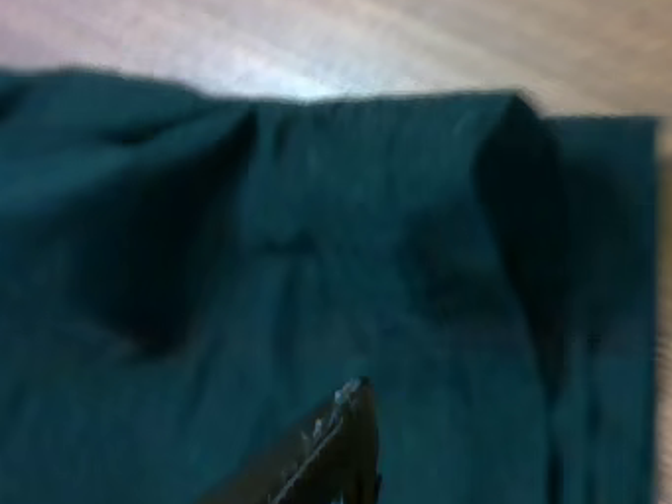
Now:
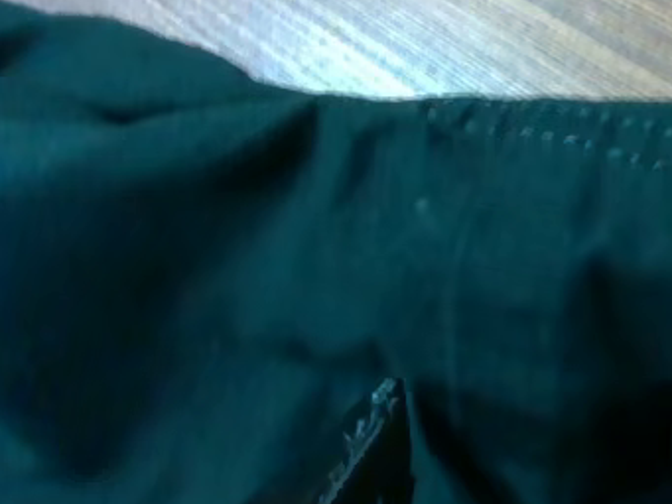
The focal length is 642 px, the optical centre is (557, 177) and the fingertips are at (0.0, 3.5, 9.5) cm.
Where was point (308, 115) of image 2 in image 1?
[250, 115]
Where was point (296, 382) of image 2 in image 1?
[278, 266]
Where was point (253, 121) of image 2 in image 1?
[217, 126]
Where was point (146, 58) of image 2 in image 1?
[122, 94]
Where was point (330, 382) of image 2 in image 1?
[295, 262]
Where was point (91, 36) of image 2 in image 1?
[71, 85]
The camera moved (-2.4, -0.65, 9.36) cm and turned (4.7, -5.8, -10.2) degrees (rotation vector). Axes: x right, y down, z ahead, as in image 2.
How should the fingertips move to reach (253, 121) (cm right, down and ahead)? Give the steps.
Match in image 1: (217, 126)
Lens distortion: small
Corrected for the turn = (217, 126) rotated by (-4.7, 5.8, 10.2) degrees = (307, 129)
Disparity in x = 307 − 253 = 54 px
Pixels from centre = 307 − 557 = -250 px
Depth = (focal length × move right − pixels from centre × move ahead) / disparity = (642 × (-2.4) − (-250) × 9.36) / 54 = (-1540.8 − (-2340)) / 54 = 799.2 / 54 = 14.8 cm
Right of the camera = (x − centre x) × depth / focal length = (253 − 557) × 14.8 / 642 = -7.0 cm
Down from the camera = (y − centre y) × depth / focal length = (121 − 177) × 14.8 / 642 = -1.3 cm
From the fingertips = (right, down, depth) − fingertips = (-7.0, -1.3, 14.8) − (0.0, 3.5, 9.5) = (-7.0, -4.8, 5.3) cm
Is that point where the fingertips would close? no
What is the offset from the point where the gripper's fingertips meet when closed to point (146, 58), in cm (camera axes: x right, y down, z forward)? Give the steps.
Match in image 1: (122, 94)
Lens distortion: small
Corrected for the turn = (122, 94) rotated by (-4.7, 5.8, 10.2) degrees = (230, 85)
Disparity in x = 230 − 146 = 84 px
Pixels from centre = 230 − 557 = -327 px
Depth = (focal length × move right − pixels from centre × move ahead) / disparity = (642 × (-2.4) − (-327) × 9.36) / 84 = (-1540.8 − (-3060.72)) / 84 = 1519.92 / 84 = 18.1 cm
Right of the camera = (x − centre x) × depth / focal length = (146 − 557) × 18.1 / 642 = -11.6 cm
Down from the camera = (y − centre y) × depth / focal length = (58 − 177) × 18.1 / 642 = -3.4 cm
From the fingertips = (right, down, depth) − fingertips = (-11.6, -3.4, 18.1) − (0.0, 3.5, 9.5) = (-11.6, -6.9, 8.6) cm
Is that point where the fingertips would close? no
